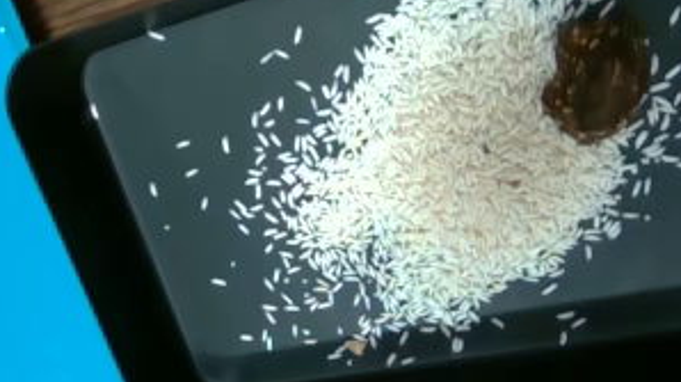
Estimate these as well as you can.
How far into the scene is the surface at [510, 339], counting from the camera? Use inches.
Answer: 12.2
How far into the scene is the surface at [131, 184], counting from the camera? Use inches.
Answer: 12.4
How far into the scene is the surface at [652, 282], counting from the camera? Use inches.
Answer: 11.5
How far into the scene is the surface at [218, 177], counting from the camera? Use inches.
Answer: 12.1
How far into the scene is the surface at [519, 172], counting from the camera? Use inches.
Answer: 11.2
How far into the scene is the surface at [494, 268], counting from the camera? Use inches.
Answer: 11.9
